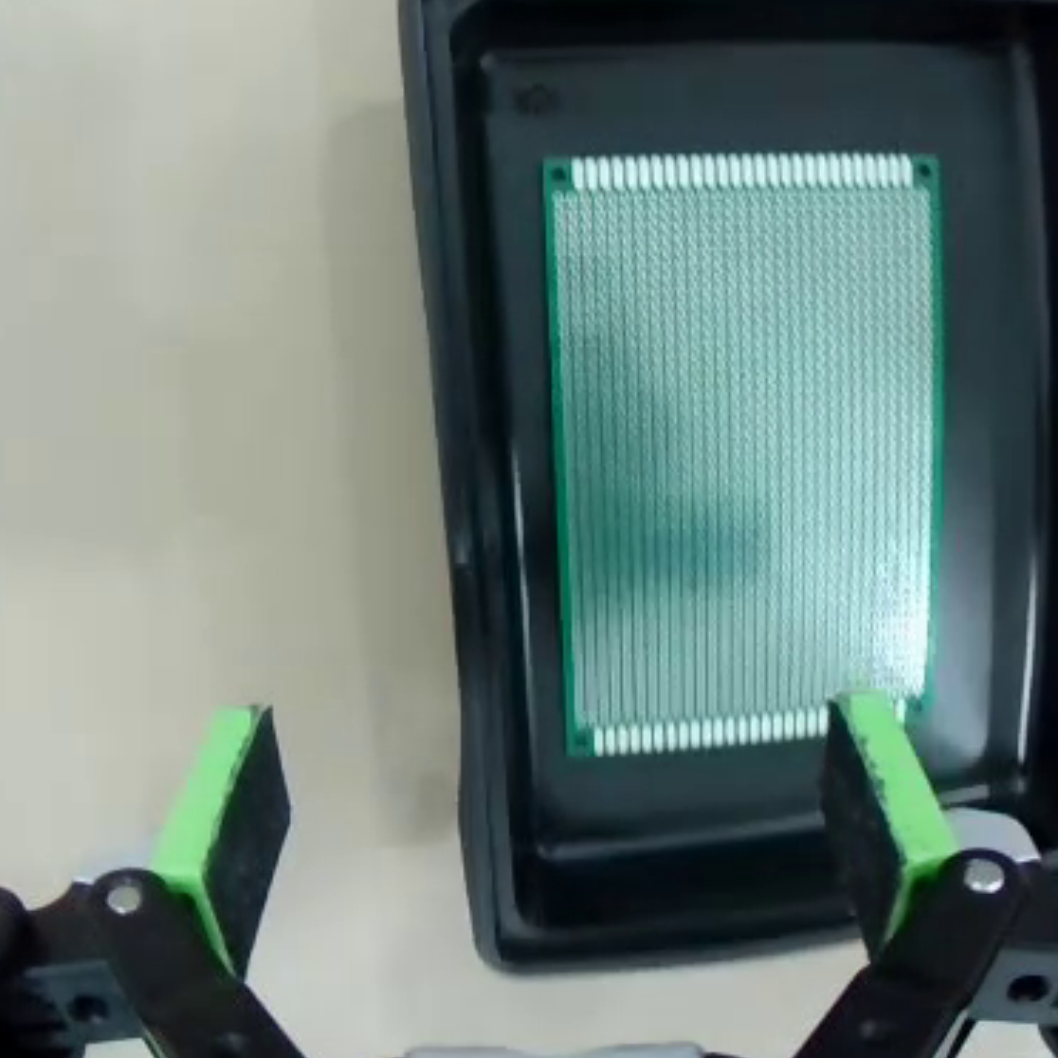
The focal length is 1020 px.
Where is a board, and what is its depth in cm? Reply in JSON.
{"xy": [743, 450], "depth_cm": 20.0}
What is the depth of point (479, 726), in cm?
17.3
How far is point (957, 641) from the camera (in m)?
0.207
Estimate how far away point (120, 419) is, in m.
0.195
